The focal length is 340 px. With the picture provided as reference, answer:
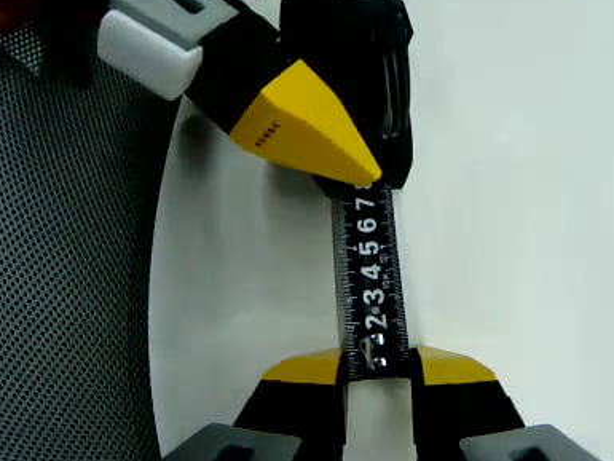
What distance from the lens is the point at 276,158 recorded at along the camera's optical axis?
103mm

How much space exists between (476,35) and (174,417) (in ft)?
0.916

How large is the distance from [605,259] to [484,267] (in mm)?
63

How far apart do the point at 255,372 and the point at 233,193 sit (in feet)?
0.290

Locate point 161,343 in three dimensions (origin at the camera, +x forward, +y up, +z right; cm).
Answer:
(15.7, -5.9, -7.6)

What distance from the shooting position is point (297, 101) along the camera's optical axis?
91 mm

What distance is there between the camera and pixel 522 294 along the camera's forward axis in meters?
0.120

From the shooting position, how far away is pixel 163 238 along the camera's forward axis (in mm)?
176

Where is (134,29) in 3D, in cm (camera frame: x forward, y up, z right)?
(6.9, 4.9, -4.8)

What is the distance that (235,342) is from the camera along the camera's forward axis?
147 millimetres

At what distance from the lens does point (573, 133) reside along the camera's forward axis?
13.3cm

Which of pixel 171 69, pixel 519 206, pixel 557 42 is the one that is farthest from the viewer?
pixel 557 42

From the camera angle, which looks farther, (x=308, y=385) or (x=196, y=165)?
(x=196, y=165)

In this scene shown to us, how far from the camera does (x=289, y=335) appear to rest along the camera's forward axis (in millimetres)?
142

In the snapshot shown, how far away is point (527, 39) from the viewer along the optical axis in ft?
0.524

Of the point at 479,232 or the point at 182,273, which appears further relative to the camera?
the point at 182,273

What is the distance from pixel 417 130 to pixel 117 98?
186 mm

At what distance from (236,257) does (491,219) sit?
11.9 centimetres

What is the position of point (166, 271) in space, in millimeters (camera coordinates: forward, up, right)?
(169, -23, -75)

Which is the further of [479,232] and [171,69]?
[479,232]

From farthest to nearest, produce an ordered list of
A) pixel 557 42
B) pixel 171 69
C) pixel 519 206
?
pixel 557 42
pixel 519 206
pixel 171 69

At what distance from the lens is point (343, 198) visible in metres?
0.136

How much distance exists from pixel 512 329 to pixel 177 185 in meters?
0.184
